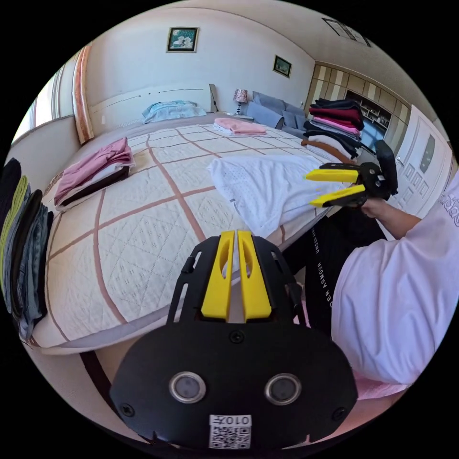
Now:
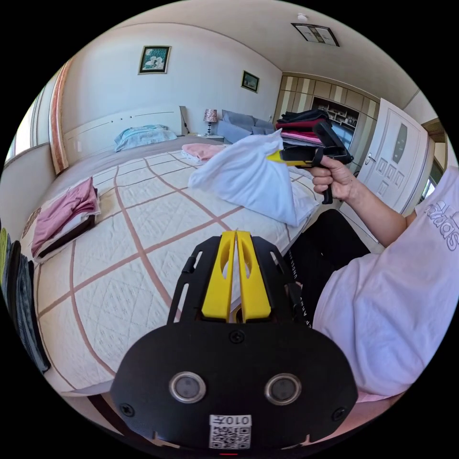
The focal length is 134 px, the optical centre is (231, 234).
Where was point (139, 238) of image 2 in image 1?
[176, 185]
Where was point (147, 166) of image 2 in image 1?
[179, 134]
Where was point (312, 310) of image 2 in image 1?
[335, 279]
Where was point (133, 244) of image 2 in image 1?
[170, 189]
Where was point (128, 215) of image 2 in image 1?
[165, 168]
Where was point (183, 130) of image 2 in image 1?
[212, 107]
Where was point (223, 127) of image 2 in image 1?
[253, 108]
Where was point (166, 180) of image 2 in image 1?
[200, 146]
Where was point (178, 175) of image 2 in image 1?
[211, 142]
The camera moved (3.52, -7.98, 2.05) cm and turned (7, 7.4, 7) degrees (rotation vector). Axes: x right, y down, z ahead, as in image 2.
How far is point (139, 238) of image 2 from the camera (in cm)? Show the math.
Same point in image 1: (176, 185)
Lens distortion: too large to triangulate
Depth by eye: about 29.2 cm
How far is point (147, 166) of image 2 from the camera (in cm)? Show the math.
Same point in image 1: (179, 134)
Lens distortion: too large to triangulate
Depth by eye: about 68.4 cm
